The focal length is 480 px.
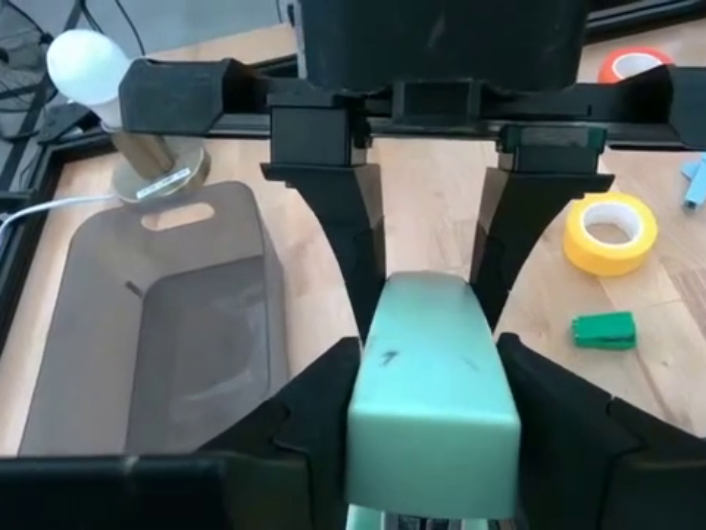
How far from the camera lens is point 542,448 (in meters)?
0.077

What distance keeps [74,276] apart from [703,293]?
43.9 centimetres

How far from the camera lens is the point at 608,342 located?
30.0 cm

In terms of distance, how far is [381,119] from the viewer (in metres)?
0.146

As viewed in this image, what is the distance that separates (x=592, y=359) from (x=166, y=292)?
334 mm

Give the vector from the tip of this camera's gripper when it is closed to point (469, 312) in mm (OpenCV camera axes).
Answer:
(13, -8, 6)

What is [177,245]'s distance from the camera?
39.6 cm

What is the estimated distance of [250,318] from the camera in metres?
0.379

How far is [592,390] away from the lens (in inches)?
2.95

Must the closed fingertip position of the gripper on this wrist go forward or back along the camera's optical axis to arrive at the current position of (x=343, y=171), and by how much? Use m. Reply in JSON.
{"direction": "forward", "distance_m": 0.027}

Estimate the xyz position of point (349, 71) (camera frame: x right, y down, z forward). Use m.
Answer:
(-0.001, -0.031, 0.078)

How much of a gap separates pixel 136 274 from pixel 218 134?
30.2 centimetres

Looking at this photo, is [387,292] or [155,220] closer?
[387,292]

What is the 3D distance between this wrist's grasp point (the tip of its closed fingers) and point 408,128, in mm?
71

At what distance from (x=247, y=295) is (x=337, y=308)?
0.254 ft

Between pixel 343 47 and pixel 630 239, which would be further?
pixel 630 239

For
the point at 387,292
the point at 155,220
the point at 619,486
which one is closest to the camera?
the point at 619,486

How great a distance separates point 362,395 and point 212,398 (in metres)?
0.299

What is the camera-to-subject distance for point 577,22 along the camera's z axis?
2.79 inches

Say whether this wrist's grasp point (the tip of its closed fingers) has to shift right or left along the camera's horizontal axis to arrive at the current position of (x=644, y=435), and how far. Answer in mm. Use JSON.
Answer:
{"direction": "right", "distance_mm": 23}

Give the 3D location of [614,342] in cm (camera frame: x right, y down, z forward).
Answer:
(17.0, 5.0, 29.9)

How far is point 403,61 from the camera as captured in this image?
0.075 meters

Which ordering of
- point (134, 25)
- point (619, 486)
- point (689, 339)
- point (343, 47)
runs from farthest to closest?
1. point (134, 25)
2. point (689, 339)
3. point (343, 47)
4. point (619, 486)

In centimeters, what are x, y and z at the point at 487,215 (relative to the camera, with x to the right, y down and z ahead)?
(4.1, -1.5, 14.3)

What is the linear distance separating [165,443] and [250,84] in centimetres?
28.3

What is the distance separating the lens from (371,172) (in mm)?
151

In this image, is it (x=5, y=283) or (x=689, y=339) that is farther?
(x=5, y=283)
